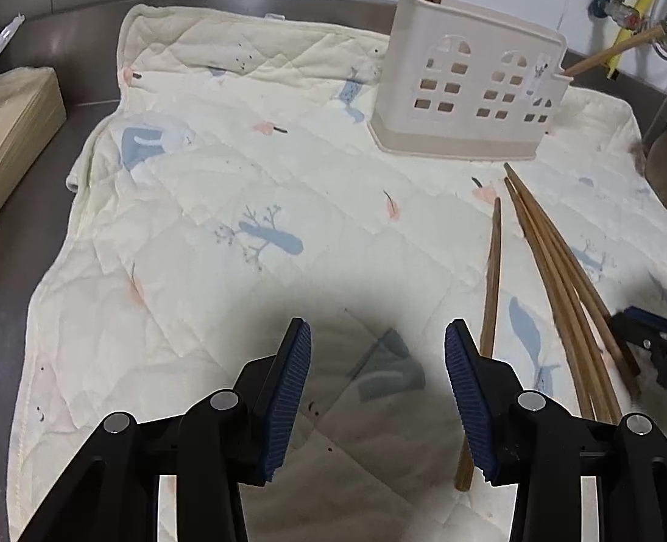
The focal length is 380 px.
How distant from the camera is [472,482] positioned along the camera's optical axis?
157mm

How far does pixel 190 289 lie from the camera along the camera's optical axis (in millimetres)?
211

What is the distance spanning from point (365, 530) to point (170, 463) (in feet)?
0.36

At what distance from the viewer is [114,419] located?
0.07 m

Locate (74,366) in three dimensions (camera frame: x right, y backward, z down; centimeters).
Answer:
(-14.4, -16.6, 5.6)

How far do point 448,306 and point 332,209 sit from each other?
4.22 inches

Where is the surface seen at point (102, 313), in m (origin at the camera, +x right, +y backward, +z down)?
(-0.135, -0.189, 0.028)

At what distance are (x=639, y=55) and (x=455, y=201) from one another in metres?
0.50

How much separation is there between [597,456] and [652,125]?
74.1cm

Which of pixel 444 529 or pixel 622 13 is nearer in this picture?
pixel 444 529

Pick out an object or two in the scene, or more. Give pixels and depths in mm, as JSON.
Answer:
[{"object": "lone chopstick", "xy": [487, 322], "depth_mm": 220}]

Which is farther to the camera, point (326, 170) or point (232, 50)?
point (232, 50)

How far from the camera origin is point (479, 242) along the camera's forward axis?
267mm

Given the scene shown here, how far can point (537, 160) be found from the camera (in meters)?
0.36

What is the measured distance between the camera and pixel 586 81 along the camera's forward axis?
40.6 cm

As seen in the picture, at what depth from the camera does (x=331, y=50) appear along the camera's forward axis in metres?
0.34

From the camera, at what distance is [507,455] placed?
6.6 cm

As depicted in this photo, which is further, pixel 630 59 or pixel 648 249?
pixel 630 59
